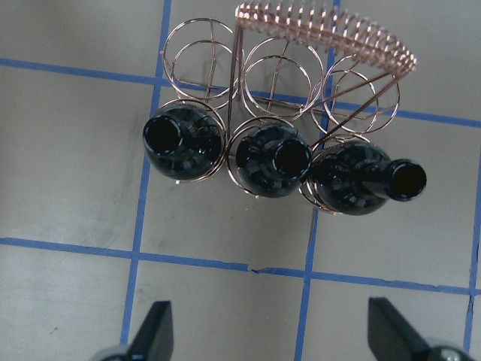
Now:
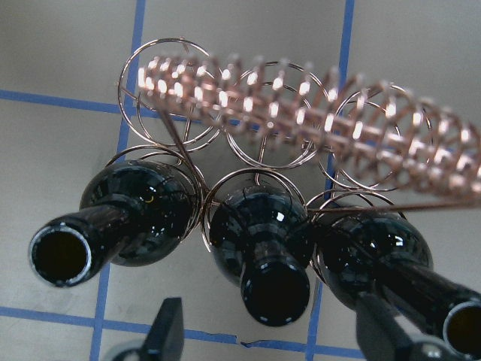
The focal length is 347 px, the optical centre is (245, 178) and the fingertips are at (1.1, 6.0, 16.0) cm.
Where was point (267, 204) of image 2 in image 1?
[278, 132]
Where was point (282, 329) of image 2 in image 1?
[286, 257]
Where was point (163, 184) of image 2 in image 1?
[204, 119]
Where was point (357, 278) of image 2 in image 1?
[343, 185]
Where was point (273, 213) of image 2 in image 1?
[284, 137]
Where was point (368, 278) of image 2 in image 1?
[349, 183]
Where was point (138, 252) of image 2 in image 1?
[186, 167]
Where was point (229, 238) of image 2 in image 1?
[252, 157]
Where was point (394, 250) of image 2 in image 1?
[366, 158]
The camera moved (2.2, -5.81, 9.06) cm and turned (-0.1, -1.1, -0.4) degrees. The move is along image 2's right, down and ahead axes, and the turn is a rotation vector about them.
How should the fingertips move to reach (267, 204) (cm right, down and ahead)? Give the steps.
Match in image 1: (278, 132)
Lens distortion: small
Corrected for the turn = (278, 132) rotated by (0.1, 1.1, 0.4) degrees = (285, 132)
Parallax in y = 132 - 204 = -72 px
Pixels from centre = 132 - 178 = -46 px
Depth = (focal length · move down - pixels from centre · move ahead) / parallax = (347 · (-5.81) - (-46) · 9.06) / (-72) = (-2016.07 - (-416.76)) / (-72) = -1599.31 / (-72) = 22.2 cm
Right of the camera = (x - centre x) · depth / focal length = (267 - 245) · 22.2 / 347 = 1.4 cm
Down from the camera = (y - centre y) · depth / focal length = (204 - 178) · 22.2 / 347 = 1.7 cm
Offset = (right, down, depth) - fingertips = (1.4, 1.7, 22.2) - (1.1, 6.0, 16.0) = (0.3, -4.3, 6.2) cm
If I closed now, would that point be between the fingertips? no
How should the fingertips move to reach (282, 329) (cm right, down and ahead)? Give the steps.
Match in image 1: (286, 257)
Lens distortion: small
Corrected for the turn = (286, 257) rotated by (0.1, 1.1, 0.4) degrees = (292, 257)
Parallax in y = 257 - 329 = -72 px
Pixels from centre = 257 - 178 = 79 px
Depth = (focal length · move down - pixels from centre · move ahead) / parallax = (347 · (-5.81) - 79 · 9.06) / (-72) = (-2016.07 - 715.74) / (-72) = -2731.81 / (-72) = 37.9 cm
Right of the camera = (x - centre x) · depth / focal length = (282 - 245) · 37.9 / 347 = 4.0 cm
Down from the camera = (y - centre y) · depth / focal length = (329 - 178) · 37.9 / 347 = 16.5 cm
Offset = (right, down, depth) - fingertips = (4.0, 16.5, 37.9) - (1.1, 6.0, 16.0) = (2.9, 10.5, 21.9) cm
If I closed now, would that point be between the fingertips? no
